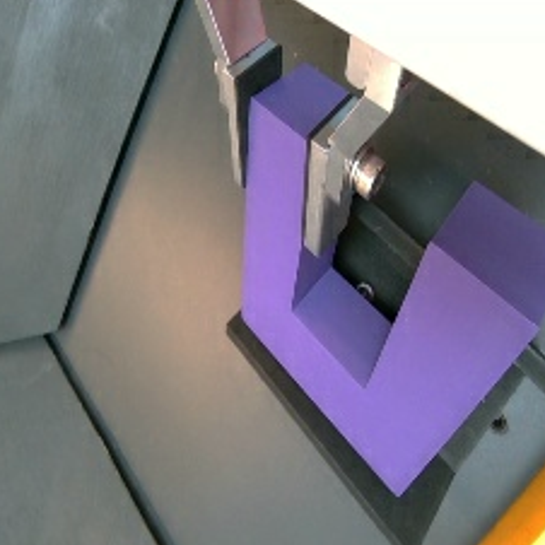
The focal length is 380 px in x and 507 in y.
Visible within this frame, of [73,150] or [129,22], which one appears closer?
[129,22]

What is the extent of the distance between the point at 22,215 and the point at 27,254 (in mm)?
24

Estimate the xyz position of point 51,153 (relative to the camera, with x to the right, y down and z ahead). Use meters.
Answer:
(-0.163, -0.066, 0.273)

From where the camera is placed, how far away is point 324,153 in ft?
0.370

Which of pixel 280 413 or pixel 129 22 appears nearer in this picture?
pixel 280 413

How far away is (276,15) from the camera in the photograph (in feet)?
0.751

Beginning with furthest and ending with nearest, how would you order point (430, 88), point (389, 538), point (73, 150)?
point (73, 150)
point (430, 88)
point (389, 538)

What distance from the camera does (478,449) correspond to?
181 millimetres

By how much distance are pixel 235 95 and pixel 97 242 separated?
22.3cm

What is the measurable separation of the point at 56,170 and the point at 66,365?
13.0 centimetres

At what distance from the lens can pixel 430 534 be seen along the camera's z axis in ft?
0.626

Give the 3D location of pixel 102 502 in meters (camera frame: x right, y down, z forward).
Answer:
(-0.127, 0.129, 0.277)

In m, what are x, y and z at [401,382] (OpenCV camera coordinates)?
(0.045, 0.029, 0.132)

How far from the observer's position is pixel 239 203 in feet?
0.794

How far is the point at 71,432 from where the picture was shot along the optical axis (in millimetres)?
297

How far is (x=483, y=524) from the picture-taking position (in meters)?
0.180

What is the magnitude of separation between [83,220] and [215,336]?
134 mm

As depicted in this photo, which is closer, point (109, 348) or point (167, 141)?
point (167, 141)

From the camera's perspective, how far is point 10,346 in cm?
32.4

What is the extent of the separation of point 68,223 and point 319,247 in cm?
23.6

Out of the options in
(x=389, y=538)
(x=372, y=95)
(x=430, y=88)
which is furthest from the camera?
(x=430, y=88)

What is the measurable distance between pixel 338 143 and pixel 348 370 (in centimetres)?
7.5

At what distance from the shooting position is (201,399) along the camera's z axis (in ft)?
0.844
